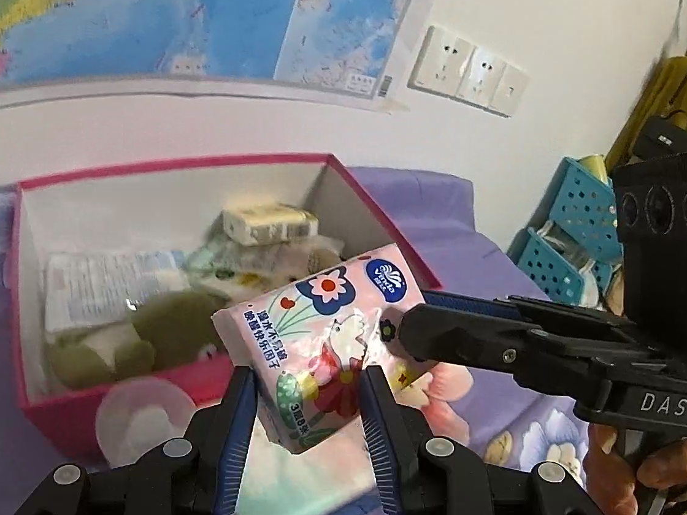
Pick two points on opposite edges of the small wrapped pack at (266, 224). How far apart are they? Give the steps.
Actual size ≈ 8.6 cm
Opposite edges: (222, 229), (317, 219)
Size in the image = √((317 - 222)² + (229 - 219)²) = 96 px
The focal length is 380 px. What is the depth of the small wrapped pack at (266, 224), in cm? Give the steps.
Depth = focal length × actual size / size in the image = 380 × 8.6 / 96 = 34.0 cm
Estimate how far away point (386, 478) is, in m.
0.078
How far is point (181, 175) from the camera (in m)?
0.288
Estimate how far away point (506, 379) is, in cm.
34.8
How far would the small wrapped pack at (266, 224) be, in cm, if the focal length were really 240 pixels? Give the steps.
Depth = focal length × actual size / size in the image = 240 × 8.6 / 96 = 21.5 cm
